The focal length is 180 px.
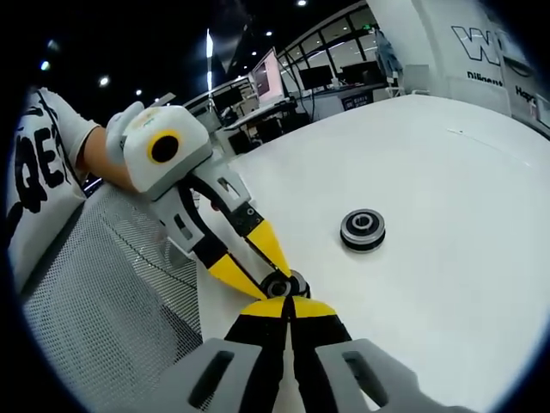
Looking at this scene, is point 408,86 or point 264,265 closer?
point 264,265

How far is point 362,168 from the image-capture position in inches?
10.38

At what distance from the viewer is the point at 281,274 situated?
0.144 meters

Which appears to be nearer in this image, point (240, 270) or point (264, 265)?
point (240, 270)

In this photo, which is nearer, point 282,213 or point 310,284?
point 310,284

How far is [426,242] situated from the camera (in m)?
0.128

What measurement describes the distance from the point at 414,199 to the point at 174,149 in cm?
24.5

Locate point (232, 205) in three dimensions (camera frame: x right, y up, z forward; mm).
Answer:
(-41, 5, 144)

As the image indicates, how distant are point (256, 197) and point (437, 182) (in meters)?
0.285

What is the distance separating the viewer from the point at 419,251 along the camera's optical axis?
0.125 metres

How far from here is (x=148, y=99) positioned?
271.9 centimetres

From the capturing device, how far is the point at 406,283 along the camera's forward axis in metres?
0.111

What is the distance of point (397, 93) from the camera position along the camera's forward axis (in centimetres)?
150.7

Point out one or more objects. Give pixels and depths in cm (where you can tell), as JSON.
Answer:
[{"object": "wheel", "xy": [280, 286], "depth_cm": 13.7}, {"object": "mesh chair", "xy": [103, 284]}]

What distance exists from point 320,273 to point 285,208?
12.0 cm

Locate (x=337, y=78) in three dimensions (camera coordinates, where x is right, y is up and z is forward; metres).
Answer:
(0.671, 1.625, 1.720)

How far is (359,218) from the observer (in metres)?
0.160

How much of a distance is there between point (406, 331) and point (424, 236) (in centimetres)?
9.2
